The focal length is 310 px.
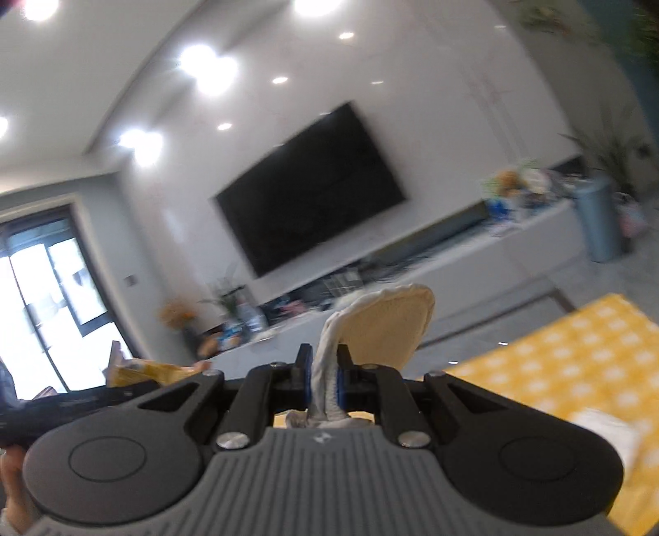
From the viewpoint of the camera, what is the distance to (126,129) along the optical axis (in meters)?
2.174

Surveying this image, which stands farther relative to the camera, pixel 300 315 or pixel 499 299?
pixel 300 315

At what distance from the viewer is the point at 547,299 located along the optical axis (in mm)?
1203

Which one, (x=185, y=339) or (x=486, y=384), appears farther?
(x=185, y=339)

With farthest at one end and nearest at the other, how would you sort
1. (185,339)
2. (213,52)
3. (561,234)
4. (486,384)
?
(185,339)
(213,52)
(561,234)
(486,384)

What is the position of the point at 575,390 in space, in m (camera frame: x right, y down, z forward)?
(0.371, 0.166, 0.321)

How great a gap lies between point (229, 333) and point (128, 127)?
6.989 feet

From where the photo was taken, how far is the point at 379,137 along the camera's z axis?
1731 millimetres

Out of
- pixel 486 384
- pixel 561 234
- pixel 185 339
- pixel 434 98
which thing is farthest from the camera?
pixel 185 339

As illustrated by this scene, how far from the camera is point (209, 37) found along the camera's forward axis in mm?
1643

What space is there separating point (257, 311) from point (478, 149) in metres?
1.982

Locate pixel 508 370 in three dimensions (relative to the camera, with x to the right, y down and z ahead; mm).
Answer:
(329, 164, 465)

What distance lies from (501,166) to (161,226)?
2.769 meters

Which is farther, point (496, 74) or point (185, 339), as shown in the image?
point (185, 339)

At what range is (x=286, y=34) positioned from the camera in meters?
1.661

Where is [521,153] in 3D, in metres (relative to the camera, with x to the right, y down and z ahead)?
(1.178, -0.751, 1.466)

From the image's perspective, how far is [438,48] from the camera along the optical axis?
4.632 feet

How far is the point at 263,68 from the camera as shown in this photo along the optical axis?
5.908ft

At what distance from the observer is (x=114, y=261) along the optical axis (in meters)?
2.467

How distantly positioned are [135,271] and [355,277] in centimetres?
213.9

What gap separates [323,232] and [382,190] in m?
0.458

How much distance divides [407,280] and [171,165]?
2.156 m

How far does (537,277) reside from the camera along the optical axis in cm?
142.8
